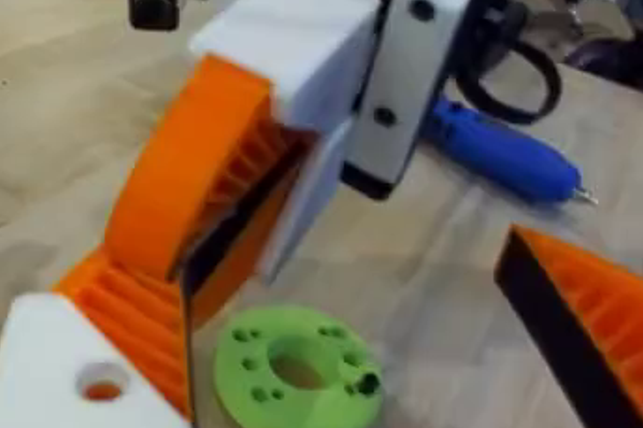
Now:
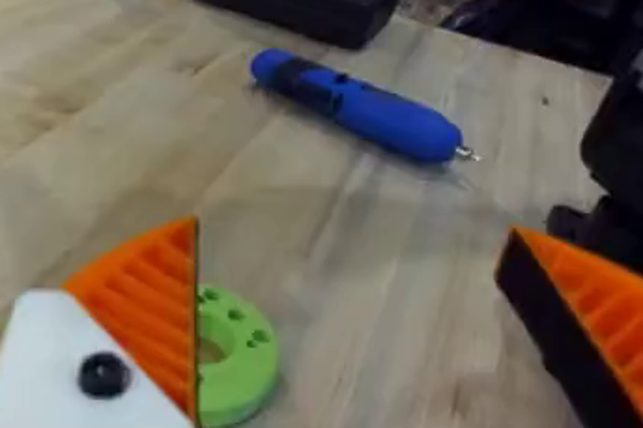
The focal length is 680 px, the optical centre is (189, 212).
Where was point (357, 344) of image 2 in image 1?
[452, 375]
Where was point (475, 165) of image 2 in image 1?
[592, 209]
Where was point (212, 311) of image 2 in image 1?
[307, 322]
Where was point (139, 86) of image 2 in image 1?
hidden
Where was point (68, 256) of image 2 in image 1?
hidden
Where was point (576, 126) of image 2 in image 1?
out of view
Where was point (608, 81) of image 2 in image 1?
out of view
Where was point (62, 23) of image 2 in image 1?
[181, 32]
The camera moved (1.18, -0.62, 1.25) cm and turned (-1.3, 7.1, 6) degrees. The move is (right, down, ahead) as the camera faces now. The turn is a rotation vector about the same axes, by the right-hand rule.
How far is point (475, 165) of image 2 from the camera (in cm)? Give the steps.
Same point in image 1: (592, 209)
Lens distortion: small
Without the rotation = (592, 209) rotated by (1.3, -7.1, -6) degrees = (483, 159)
Shift in x = 483 - 475 = 8 px, too small to triangulate
Depth ≈ 62.0 cm
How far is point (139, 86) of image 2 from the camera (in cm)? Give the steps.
Same point in image 1: hidden, so can't triangulate
Depth ≈ 63.7 cm
